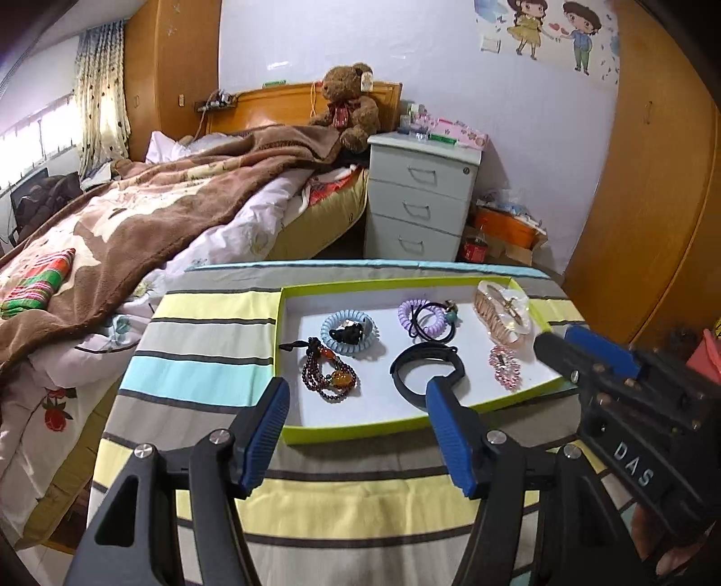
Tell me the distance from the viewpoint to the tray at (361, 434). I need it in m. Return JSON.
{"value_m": 0.184}

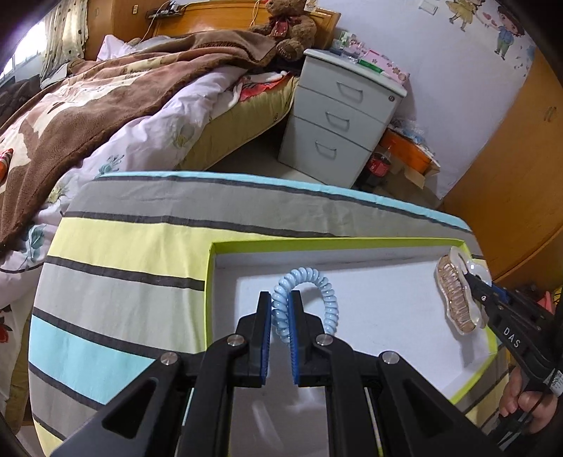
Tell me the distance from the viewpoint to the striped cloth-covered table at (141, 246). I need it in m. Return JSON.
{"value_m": 0.145}

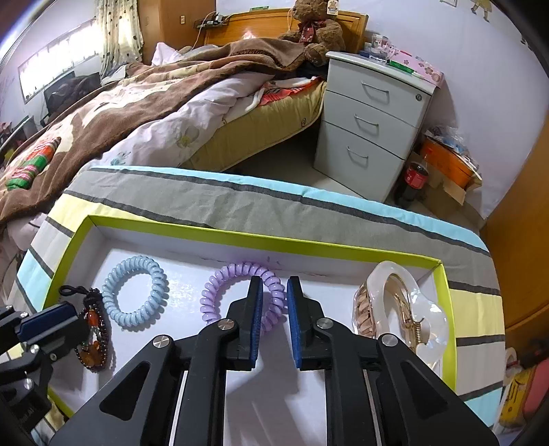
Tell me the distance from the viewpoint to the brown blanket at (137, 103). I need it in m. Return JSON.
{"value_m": 0.531}

